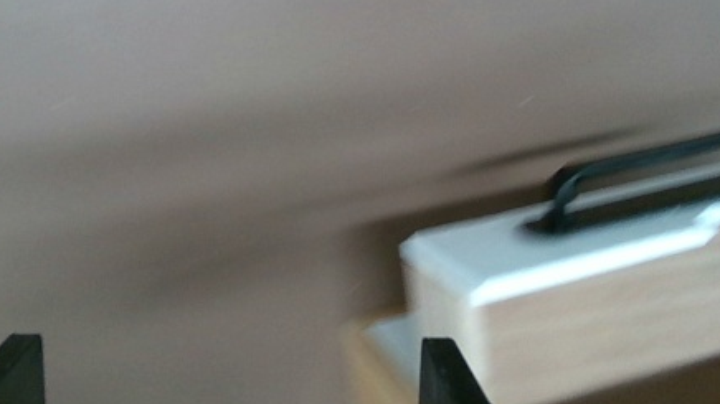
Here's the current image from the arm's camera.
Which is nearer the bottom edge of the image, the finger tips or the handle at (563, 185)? the finger tips
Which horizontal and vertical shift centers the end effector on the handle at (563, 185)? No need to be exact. 17 centimeters right, then 0 centimeters up
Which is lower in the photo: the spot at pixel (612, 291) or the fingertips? the fingertips
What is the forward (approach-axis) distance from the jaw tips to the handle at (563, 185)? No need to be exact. 20 centimeters
